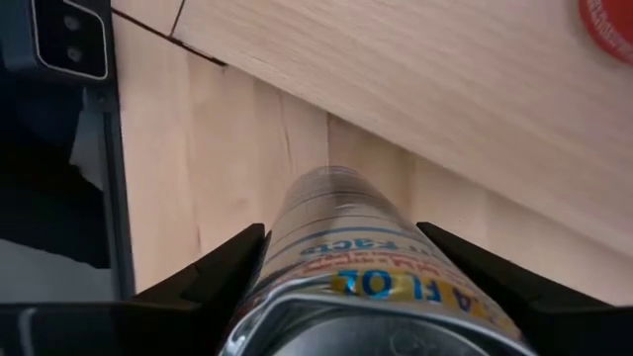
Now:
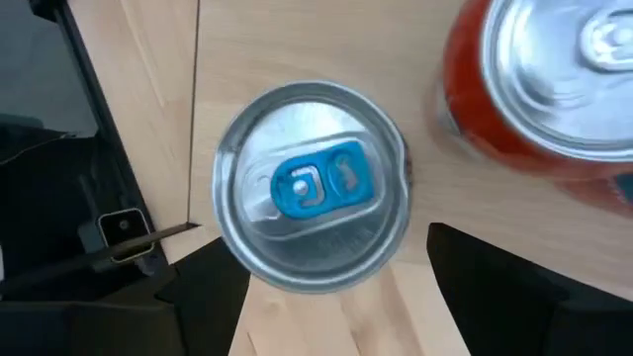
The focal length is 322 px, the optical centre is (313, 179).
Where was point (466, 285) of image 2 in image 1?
on the gripper
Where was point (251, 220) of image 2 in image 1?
moved
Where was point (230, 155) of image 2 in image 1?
moved
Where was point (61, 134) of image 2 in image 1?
out of view
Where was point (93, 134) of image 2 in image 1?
out of view
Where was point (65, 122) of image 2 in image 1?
out of view
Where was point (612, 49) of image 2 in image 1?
out of view
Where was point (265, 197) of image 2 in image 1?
out of view
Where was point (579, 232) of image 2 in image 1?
out of view
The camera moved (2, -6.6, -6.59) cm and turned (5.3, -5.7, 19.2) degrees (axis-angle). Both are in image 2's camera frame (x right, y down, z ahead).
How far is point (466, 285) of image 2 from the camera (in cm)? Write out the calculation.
Same point in image 1: it moves with the camera, so can't triangulate
Estimated depth: about 8.4 cm
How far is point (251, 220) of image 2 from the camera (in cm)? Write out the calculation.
Same point in image 1: it moved, so can't triangulate
Estimated depth: about 8.7 cm
